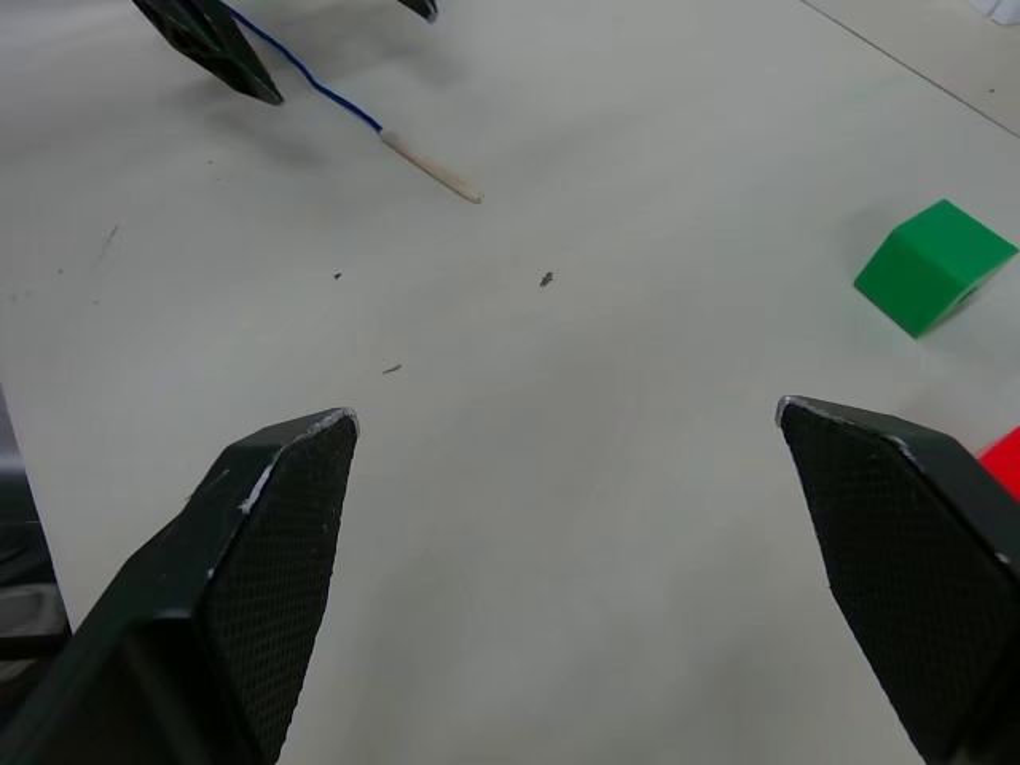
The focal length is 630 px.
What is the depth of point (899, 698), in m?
0.07
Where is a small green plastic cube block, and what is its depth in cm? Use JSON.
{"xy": [941, 255], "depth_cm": 19.2}
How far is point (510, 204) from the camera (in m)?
0.23
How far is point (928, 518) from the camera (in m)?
0.07
